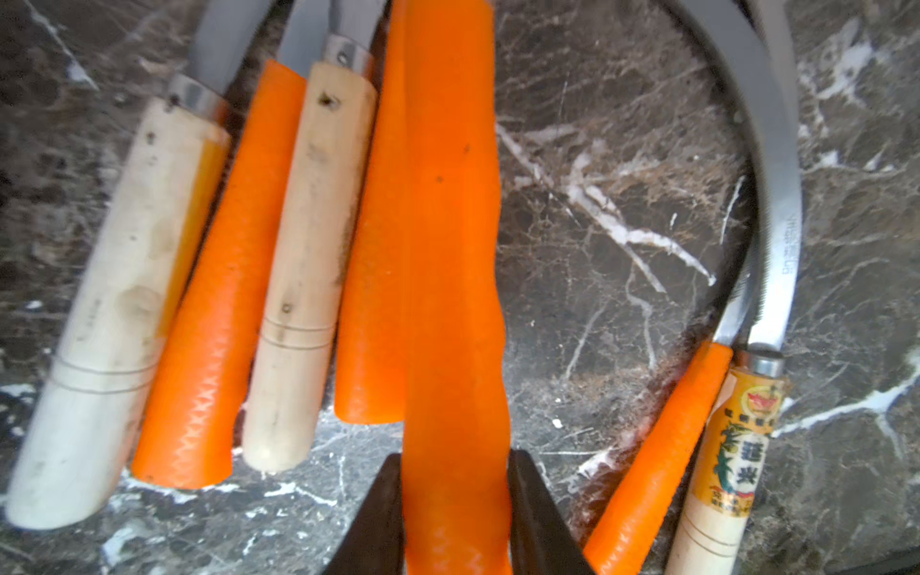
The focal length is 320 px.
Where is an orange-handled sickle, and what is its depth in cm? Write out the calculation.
Location: (202, 376)
Edge pixels: (176, 487), (284, 66)
Size in pixels = √((284 − 176)² + (487 − 66)²) = 435 px
Physical size ≈ 14.4 cm
Depth = focal length × physical size / size in pixels = 320 × 14.4 / 435 = 10.6 cm
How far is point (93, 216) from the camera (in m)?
0.12
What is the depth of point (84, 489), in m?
0.10
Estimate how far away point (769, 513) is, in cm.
18.2
